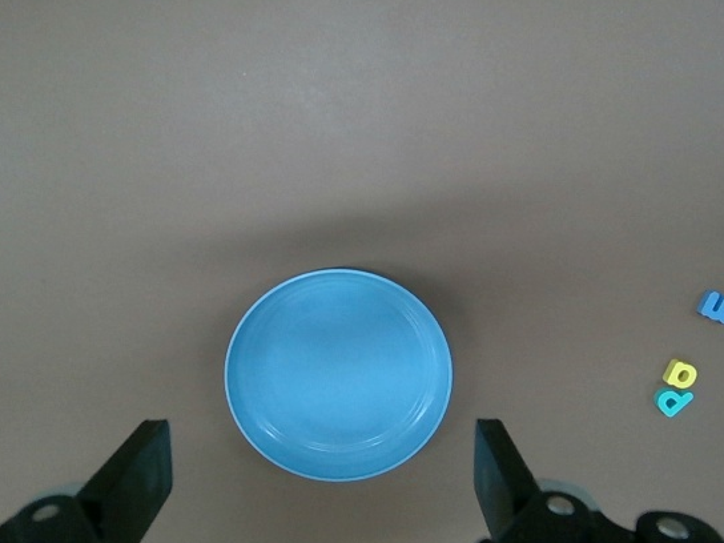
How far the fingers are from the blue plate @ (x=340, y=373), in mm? 308
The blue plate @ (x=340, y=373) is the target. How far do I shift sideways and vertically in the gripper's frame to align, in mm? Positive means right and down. [-5, 88]
